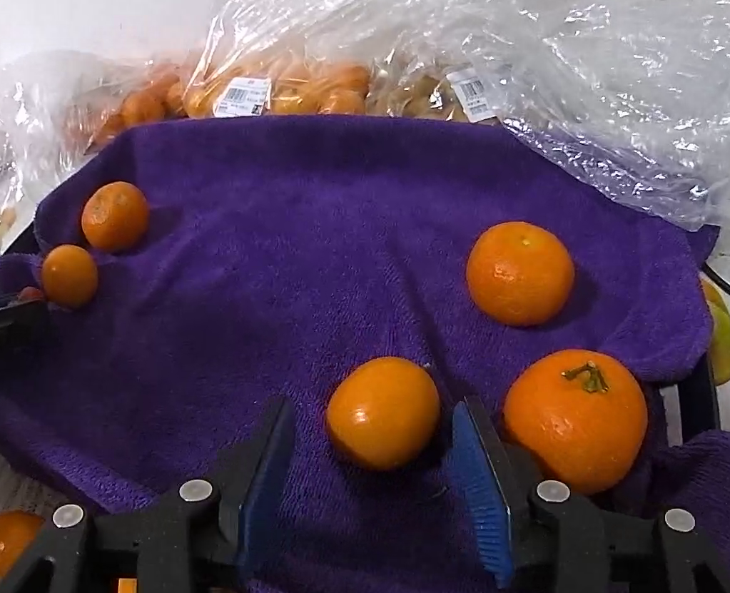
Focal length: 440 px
Give me the depth of point (x=287, y=90).
A: 7 centimeters B: 28 centimeters C: 14 centimeters
-> B
Depth estimate for point (x=559, y=320), please.
A: 3 centimeters B: 33 centimeters C: 16 centimeters D: 7 centimeters
-> C
Which one is closer to the lens, point (x=335, y=564) or point (x=133, y=110), in this image?
A: point (x=133, y=110) B: point (x=335, y=564)
-> B
